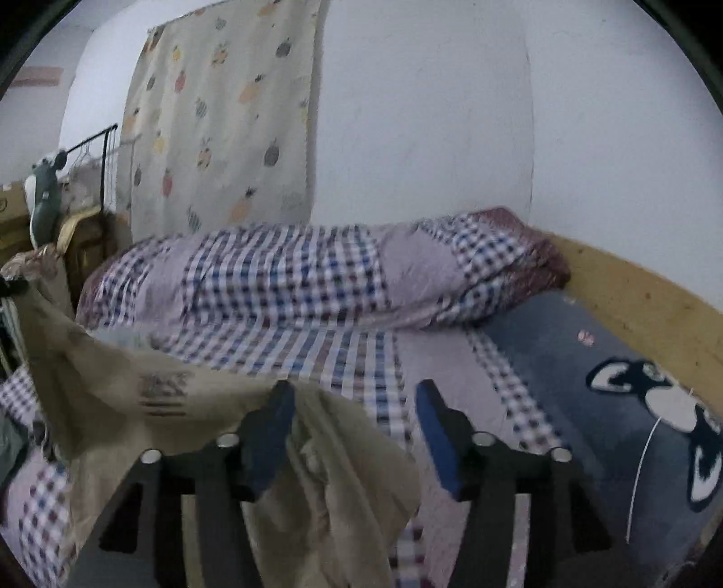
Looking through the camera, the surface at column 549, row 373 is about 22.9 inches away.
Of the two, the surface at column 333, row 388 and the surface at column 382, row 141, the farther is the surface at column 382, row 141.
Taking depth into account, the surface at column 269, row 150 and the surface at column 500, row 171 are 42.8 inches apart.
